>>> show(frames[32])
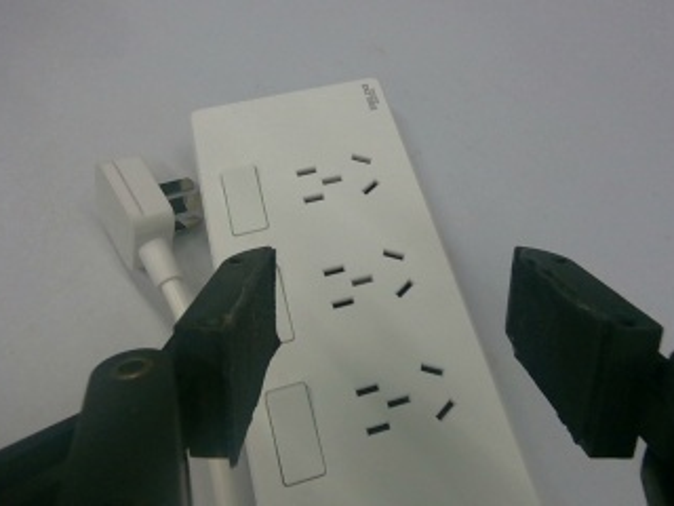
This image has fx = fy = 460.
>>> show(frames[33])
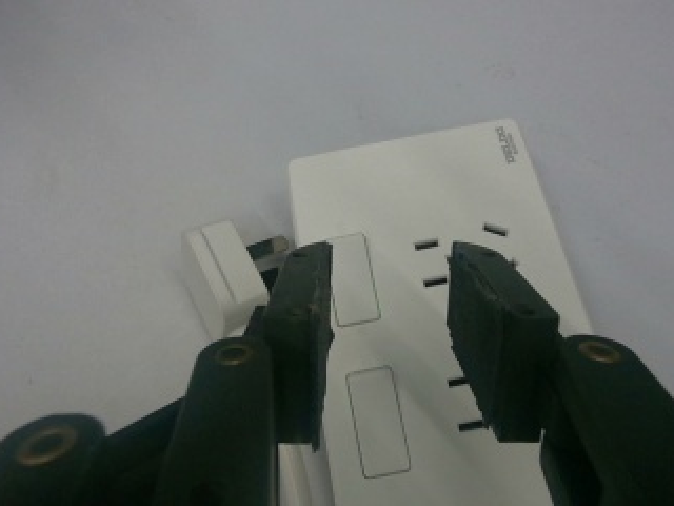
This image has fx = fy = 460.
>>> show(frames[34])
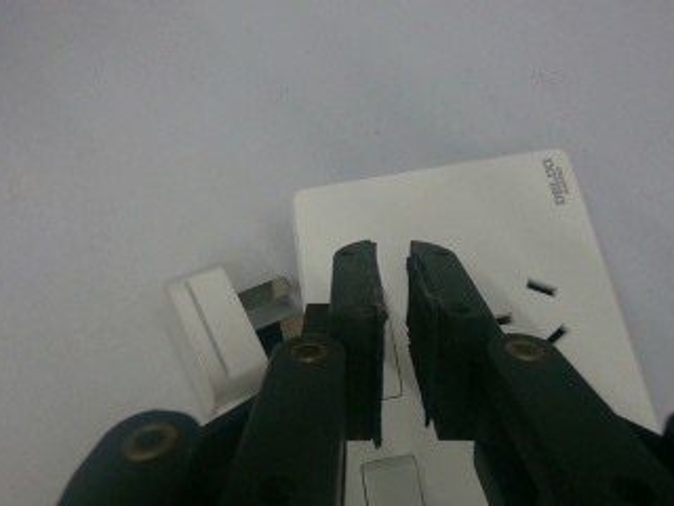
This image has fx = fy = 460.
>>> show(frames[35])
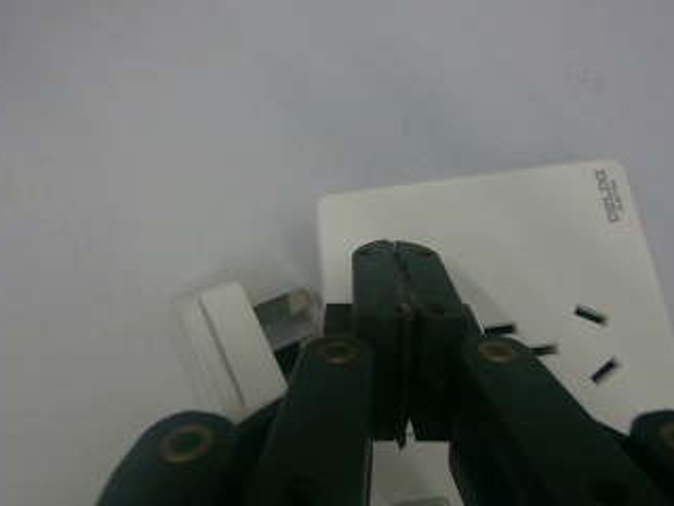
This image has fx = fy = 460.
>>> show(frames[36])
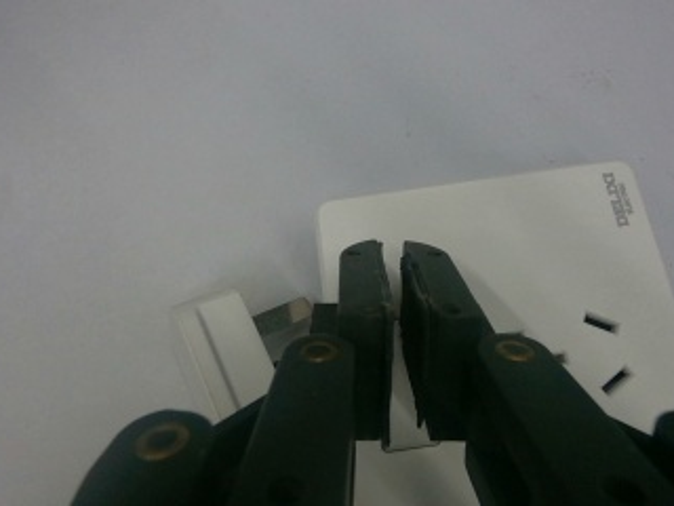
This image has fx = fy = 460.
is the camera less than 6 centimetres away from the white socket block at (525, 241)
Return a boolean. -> False
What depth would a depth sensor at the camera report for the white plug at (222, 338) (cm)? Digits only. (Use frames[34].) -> 11.9
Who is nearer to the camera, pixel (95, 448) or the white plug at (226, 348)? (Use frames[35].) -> white plug at (226, 348)
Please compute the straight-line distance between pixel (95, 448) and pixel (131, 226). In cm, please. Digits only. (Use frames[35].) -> 6.7
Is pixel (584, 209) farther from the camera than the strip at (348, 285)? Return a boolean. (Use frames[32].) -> True
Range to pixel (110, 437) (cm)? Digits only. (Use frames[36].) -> 13.3
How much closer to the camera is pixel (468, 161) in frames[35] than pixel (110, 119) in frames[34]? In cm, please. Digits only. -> 2.8
